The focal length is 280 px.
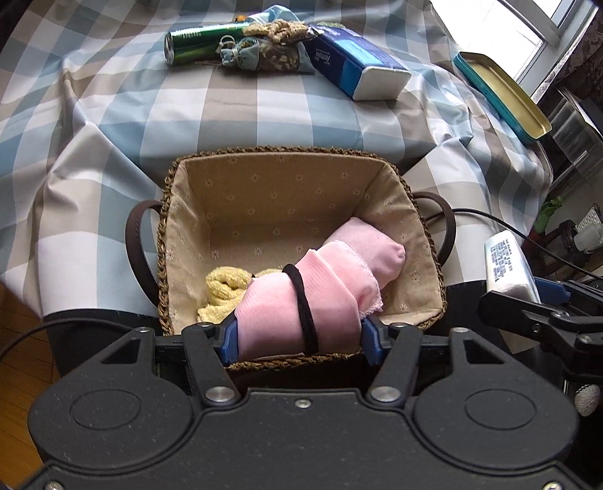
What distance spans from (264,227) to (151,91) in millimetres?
232

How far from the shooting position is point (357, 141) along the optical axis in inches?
12.54

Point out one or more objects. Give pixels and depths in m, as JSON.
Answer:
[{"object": "pink cloth roll", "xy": [298, 305], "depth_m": 0.123}, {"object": "lined wicker basket", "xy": [189, 196], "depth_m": 0.247}]

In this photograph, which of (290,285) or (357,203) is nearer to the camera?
(290,285)

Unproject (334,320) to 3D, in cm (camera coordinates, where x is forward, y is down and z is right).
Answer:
(12.2, 3.3, 1.3)

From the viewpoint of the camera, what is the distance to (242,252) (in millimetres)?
304

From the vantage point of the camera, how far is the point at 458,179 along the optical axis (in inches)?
11.91

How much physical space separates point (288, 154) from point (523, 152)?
545 mm

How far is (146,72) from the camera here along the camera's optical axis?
29.5cm

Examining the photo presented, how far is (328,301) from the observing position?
0.124 metres

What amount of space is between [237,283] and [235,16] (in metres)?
0.597

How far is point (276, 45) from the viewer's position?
0.317m

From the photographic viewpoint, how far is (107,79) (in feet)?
0.896

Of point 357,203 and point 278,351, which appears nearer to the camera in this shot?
point 278,351

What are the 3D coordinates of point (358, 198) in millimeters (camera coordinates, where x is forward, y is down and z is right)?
(329, -56, 64)

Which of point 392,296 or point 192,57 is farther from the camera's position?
point 192,57

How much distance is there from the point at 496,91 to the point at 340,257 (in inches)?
30.73

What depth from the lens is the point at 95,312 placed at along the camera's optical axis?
0.151 m
